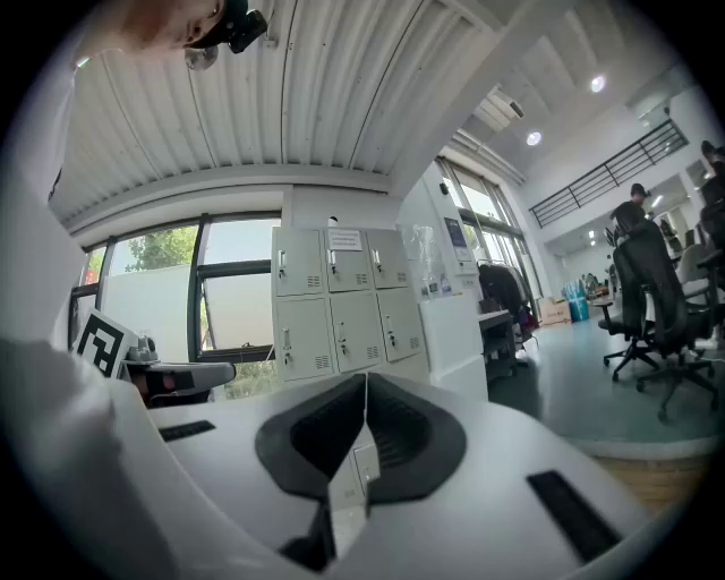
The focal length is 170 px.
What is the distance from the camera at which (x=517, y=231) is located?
3628mm

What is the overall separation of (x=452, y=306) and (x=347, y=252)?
0.841 m

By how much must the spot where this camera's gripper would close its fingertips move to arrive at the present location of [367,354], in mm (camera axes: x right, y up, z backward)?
(24, -317, -843)

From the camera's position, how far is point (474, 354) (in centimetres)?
112.8

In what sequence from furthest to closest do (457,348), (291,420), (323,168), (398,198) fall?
(398,198) > (323,168) > (457,348) > (291,420)

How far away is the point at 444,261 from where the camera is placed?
1964 mm

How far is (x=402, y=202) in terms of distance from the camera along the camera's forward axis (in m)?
2.047

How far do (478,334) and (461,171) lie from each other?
472.7cm

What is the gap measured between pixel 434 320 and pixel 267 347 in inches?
52.47

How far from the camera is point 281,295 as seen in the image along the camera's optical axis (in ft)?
2.916

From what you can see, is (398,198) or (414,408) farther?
(398,198)

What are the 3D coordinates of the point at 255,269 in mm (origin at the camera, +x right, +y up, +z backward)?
(-1100, 210, -1545)

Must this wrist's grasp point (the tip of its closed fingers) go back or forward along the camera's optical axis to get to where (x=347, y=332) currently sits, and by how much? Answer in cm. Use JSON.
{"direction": "forward", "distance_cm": 83.9}

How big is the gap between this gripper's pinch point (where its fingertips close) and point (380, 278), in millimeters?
1012

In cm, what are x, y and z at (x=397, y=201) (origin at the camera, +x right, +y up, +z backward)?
(41.4, 113.9, -202.6)

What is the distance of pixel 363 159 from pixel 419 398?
88.11 inches

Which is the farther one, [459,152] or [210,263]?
[459,152]

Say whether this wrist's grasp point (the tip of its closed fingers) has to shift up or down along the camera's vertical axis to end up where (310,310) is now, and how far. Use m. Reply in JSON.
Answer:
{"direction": "down", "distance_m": 0.064}

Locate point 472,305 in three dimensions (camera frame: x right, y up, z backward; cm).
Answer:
(87.5, -12.5, -124.6)

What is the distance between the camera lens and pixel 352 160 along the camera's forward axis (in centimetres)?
166.2

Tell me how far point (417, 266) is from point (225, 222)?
212.5 centimetres

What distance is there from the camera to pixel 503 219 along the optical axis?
368.9cm

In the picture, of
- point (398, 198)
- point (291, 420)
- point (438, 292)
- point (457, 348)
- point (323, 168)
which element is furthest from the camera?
point (398, 198)

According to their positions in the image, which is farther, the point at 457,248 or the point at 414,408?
the point at 457,248

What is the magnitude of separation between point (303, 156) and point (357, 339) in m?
1.871

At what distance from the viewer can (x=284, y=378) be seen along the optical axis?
2.559 feet

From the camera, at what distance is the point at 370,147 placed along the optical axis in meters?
1.541
